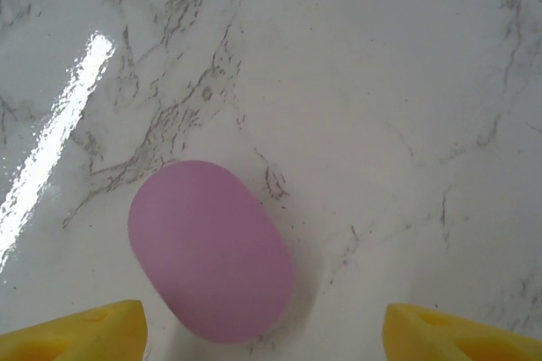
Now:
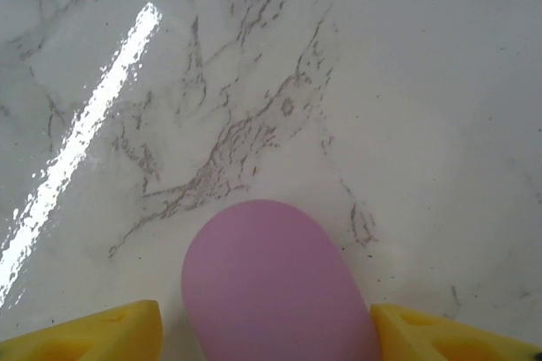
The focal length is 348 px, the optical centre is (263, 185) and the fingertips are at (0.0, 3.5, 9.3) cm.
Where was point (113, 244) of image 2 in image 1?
[65, 216]
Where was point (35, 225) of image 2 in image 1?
out of view
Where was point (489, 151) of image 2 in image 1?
[370, 118]
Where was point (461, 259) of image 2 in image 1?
[356, 204]
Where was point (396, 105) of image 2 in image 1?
[294, 87]
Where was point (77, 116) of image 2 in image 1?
[28, 112]
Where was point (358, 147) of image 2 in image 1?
[267, 122]
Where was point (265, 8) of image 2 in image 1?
[183, 17]
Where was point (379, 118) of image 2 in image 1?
[282, 98]
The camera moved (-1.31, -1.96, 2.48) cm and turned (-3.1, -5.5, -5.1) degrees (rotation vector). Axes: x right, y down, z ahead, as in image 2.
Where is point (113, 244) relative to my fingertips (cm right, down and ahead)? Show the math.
In image 1: (65, 216)
Lens distortion: small
Without the rotation = (65, 216) rotated by (3.1, 5.5, 5.1) degrees = (106, 181)
Shift in y = 181 − 244 = -63 px
Pixels from centre = 181 − 185 = -4 px
Depth = (focal length × move down − pixels from centre × move ahead) / shift = (348 × (-1.96) − (-4) × 2.48) / (-63) = (-682.08 − (-9.92)) / (-63) = -672.16 / (-63) = 10.7 cm
Right of the camera = (x − centre x) × depth / focal length = (113 − 263) × 10.7 / 348 = -4.6 cm
Down from the camera = (y − centre y) × depth / focal length = (244 − 185) × 10.7 / 348 = 1.8 cm
From the fingertips = (right, down, depth) − fingertips = (-4.6, 1.8, 10.7) − (0.0, 3.5, 9.3) = (-4.6, -1.7, 1.4) cm
Between the fingers? no
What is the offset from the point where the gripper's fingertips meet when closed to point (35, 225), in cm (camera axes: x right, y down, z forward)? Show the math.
In image 1: out of view, so can't triangulate
Depth by eye ≈ 10.6 cm
Right of the camera = (x − centre x) × depth / focal length = (35 − 263) × 10.6 / 348 = -6.9 cm
Down from the camera = (y − centre y) × depth / focal length = (225 − 185) × 10.6 / 348 = 1.2 cm
From the fingertips = (right, down, depth) − fingertips = (-6.9, 1.2, 10.6) − (0.0, 3.5, 9.3) = (-6.9, -2.3, 1.3) cm
Between the fingers? no
